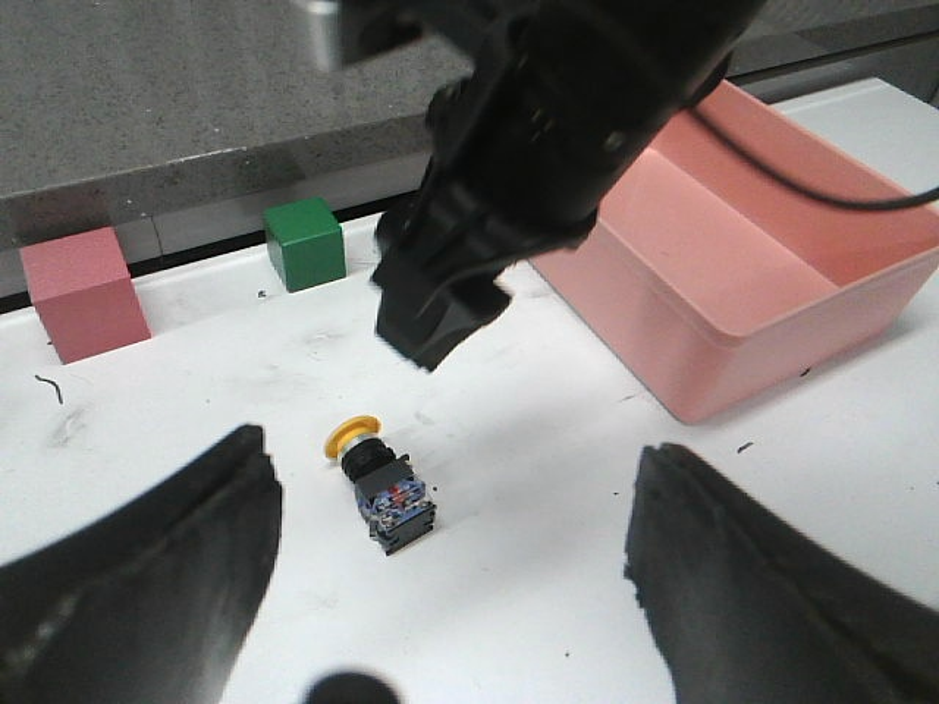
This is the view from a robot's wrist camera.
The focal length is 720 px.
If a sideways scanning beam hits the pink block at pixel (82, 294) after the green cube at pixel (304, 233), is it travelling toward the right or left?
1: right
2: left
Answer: 2
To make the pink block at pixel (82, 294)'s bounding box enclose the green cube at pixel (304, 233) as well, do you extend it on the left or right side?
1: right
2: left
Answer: 1
